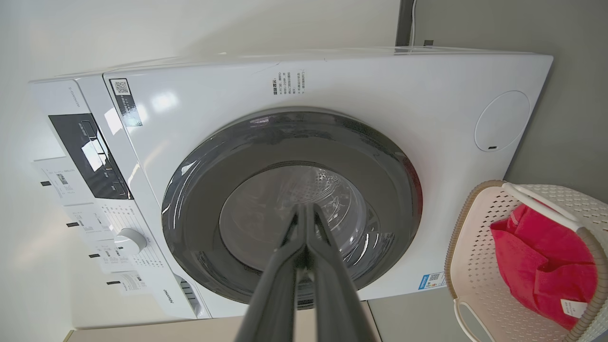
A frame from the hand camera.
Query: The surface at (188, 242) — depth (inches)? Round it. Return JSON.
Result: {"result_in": 18}
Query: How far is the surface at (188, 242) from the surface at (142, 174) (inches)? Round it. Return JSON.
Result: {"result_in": 6}
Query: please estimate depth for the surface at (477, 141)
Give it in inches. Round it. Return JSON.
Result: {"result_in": 18}
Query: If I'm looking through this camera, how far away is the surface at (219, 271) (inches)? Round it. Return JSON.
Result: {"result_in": 21}
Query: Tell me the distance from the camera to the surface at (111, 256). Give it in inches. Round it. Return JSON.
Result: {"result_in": 21}
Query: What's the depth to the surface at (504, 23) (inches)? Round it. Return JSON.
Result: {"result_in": 19}
